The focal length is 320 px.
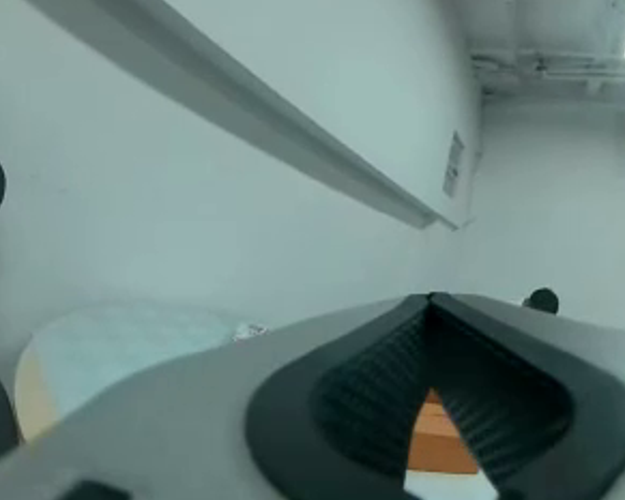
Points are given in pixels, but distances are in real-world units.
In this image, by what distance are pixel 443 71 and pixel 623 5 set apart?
1.624 meters

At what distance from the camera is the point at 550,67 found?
210.1cm

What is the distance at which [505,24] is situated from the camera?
1811mm

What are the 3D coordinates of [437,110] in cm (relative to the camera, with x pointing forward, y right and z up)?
(203.3, 86.5, 97.6)

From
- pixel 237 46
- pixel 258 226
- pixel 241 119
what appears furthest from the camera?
pixel 258 226

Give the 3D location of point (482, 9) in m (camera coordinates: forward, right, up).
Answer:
(1.771, 1.238, 1.819)

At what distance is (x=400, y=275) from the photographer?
252.2 centimetres

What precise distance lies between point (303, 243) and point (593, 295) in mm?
2745

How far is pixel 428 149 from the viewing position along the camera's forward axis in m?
2.071

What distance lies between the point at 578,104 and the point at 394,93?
8.539 ft

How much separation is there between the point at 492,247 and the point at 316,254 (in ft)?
7.105

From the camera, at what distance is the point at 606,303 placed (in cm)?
230.1

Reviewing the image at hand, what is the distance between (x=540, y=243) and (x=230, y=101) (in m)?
2.993

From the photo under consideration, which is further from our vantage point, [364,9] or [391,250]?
[391,250]

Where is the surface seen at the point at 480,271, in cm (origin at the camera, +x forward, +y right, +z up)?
(300.4, 161.9, -28.9)

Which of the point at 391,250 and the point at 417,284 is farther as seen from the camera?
the point at 417,284

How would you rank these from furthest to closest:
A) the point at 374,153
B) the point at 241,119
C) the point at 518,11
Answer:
the point at 518,11 > the point at 374,153 > the point at 241,119

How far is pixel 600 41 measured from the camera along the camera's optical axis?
64.74 inches

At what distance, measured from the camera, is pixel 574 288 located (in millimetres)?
2481

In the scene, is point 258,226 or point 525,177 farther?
point 525,177

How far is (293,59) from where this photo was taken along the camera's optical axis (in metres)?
0.996

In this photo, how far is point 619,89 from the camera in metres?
2.058

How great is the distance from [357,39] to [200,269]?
1106 millimetres
